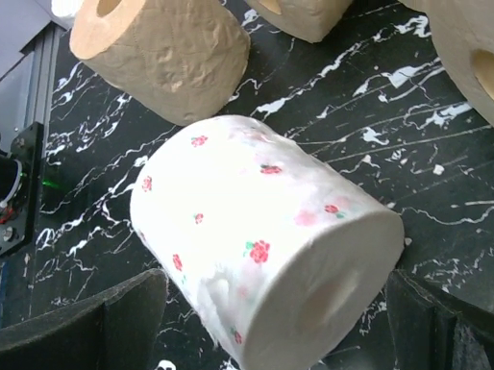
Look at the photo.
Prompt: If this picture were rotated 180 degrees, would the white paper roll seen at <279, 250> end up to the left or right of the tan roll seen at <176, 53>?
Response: Left

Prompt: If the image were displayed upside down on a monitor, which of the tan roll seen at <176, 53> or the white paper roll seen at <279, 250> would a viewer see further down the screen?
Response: The tan roll

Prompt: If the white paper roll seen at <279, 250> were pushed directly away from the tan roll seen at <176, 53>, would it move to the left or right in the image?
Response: Right

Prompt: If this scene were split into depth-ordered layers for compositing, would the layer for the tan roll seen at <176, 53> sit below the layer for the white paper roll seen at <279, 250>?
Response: Yes

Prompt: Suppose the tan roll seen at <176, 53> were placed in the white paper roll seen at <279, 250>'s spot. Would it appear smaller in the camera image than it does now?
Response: No

